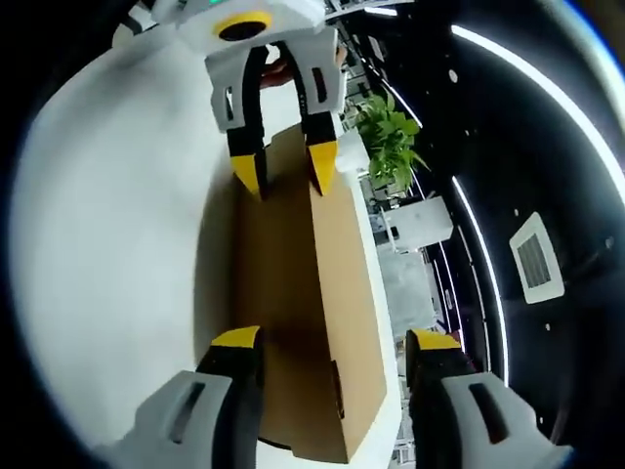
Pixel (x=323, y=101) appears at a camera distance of 12.5 cm.
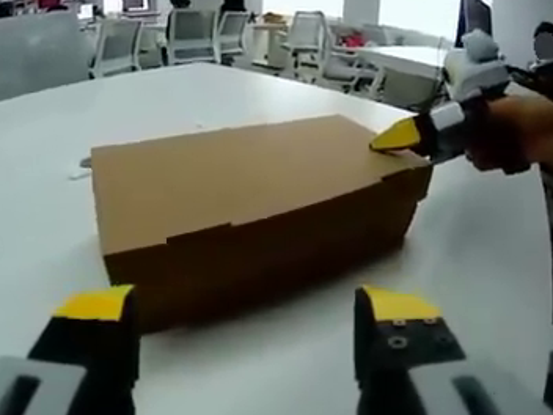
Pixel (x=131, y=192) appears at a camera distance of 21.9 cm.
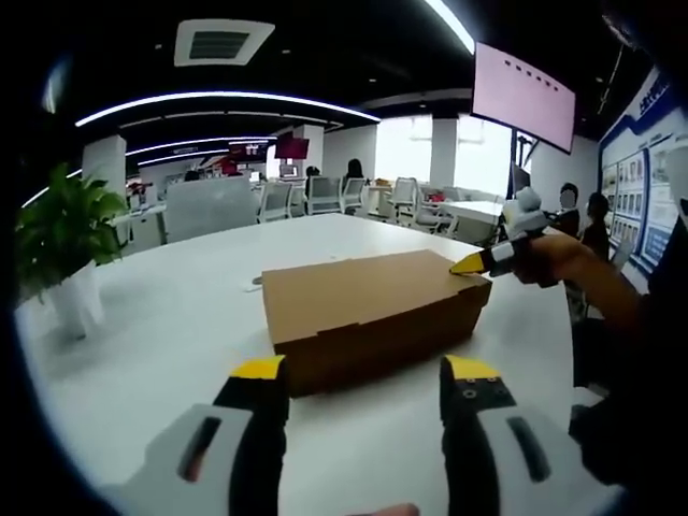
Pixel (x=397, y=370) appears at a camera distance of 25.6 cm.
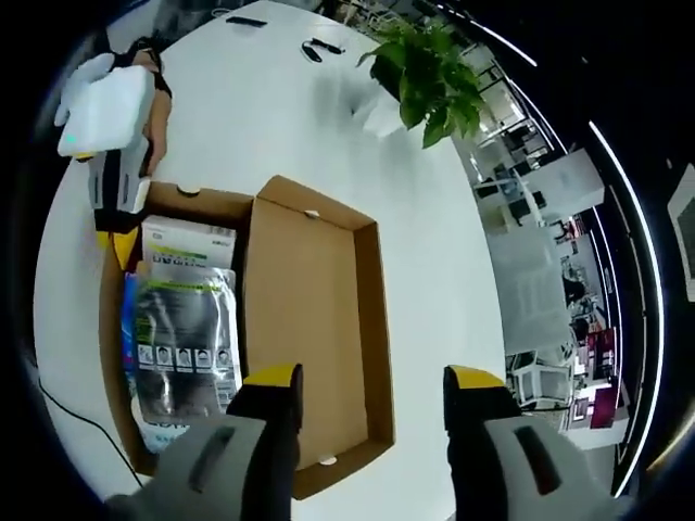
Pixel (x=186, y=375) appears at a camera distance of 15.0 cm.
